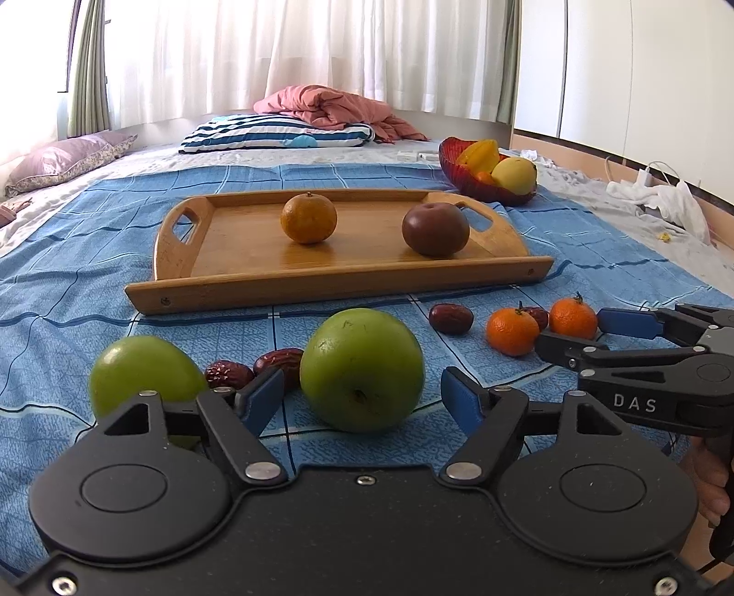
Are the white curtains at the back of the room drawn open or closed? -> The white curtains are drawn closed across the window.
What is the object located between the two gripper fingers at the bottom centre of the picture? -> It is a round green fruit that resembles an apple.
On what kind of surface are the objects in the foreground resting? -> They are resting on a blue cloth with a pattern of lines, spread over what appears to be a bed.
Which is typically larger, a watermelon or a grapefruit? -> A watermelon is typically larger than a grapefruit.
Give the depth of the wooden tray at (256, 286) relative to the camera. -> 236 mm
